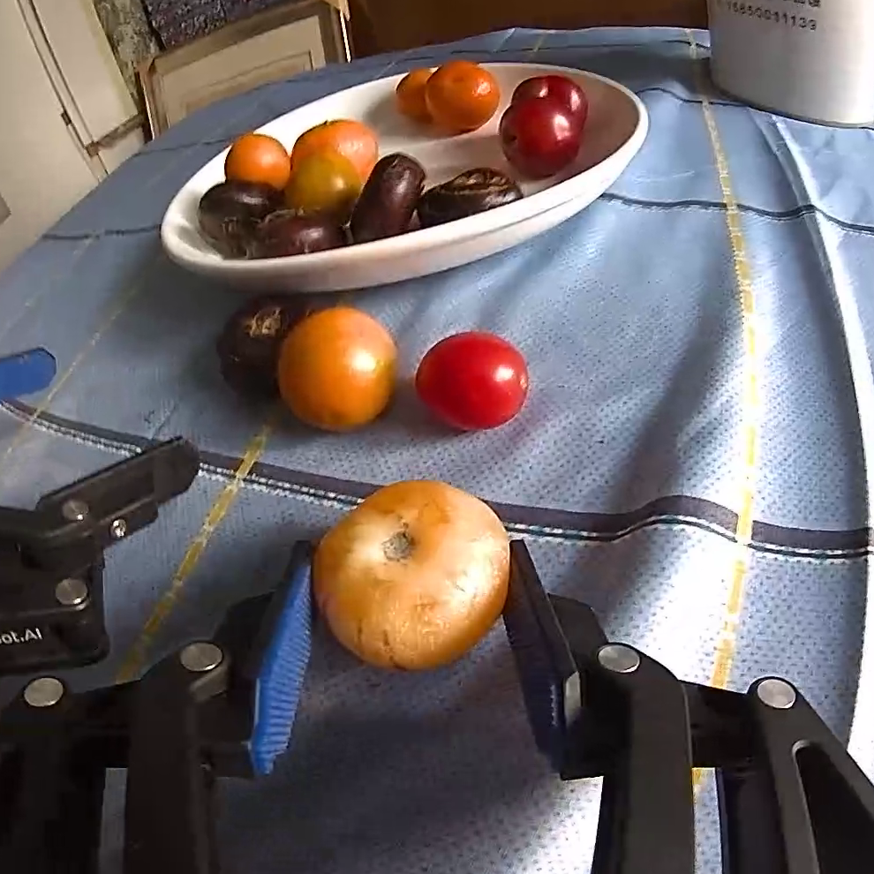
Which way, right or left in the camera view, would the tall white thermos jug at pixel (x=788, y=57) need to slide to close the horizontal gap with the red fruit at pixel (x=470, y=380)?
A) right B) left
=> B
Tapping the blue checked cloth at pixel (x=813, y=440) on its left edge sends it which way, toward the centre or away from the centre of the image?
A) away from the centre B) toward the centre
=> A
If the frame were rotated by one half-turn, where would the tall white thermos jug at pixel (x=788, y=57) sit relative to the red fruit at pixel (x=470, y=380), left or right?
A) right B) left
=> B
